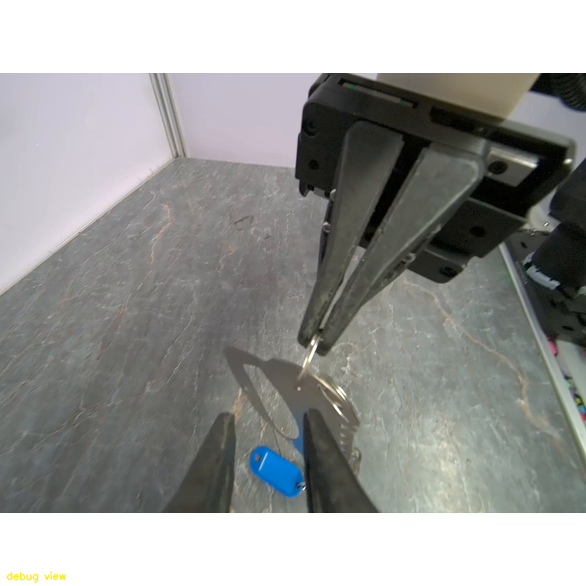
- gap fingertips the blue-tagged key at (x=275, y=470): 166 mm
